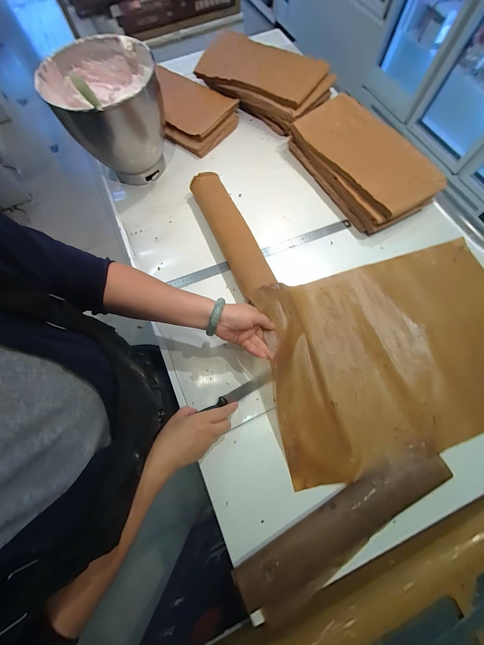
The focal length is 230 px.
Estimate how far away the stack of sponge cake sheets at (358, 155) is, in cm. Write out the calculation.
Edges: (318, 105), (410, 214)
Real span ≈ 38.1 cm
Span in pixels = √((410 − 318)² + (214 − 105)²) = 143 px
Distance = focal length × real span / span in pixels = 230 × 38.1 / 143 = 61.3 cm
